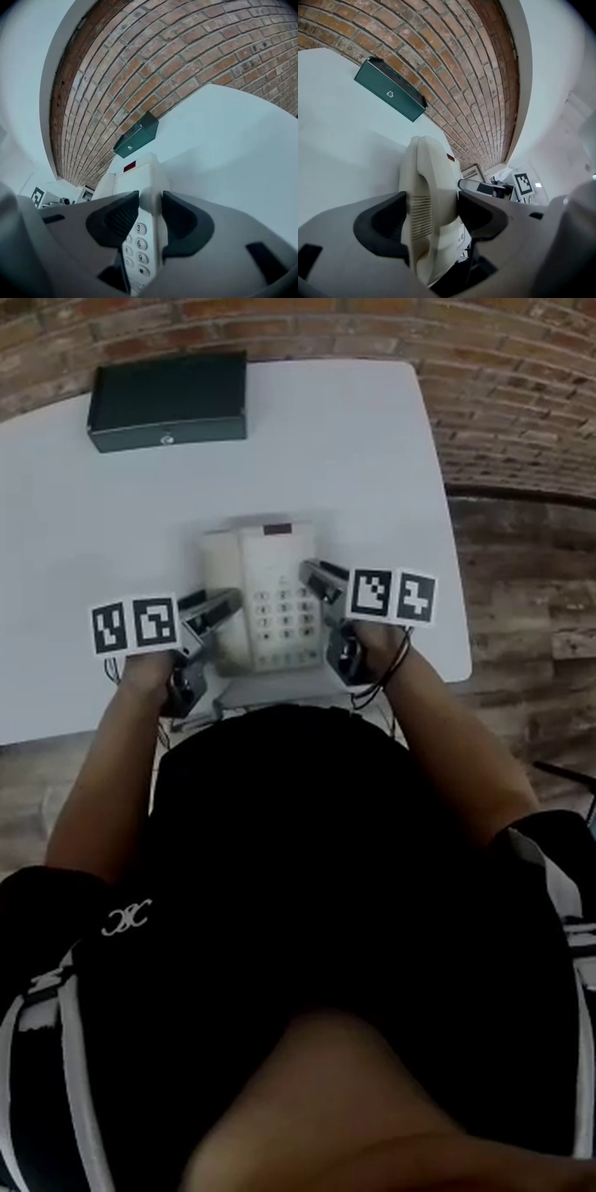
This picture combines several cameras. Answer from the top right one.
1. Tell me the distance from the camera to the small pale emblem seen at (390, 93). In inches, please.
approximately 7.9 inches
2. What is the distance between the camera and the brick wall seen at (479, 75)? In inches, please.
approximately 15.8 inches
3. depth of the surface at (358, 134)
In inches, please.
approximately 4.3 inches
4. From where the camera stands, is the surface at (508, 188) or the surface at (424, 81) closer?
the surface at (508, 188)
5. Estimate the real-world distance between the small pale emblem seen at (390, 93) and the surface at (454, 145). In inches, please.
approximately 28.6 inches
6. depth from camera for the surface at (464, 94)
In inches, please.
approximately 18.6 inches
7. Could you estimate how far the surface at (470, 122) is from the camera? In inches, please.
approximately 26.9 inches
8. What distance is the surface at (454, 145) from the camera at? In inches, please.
approximately 34.4 inches
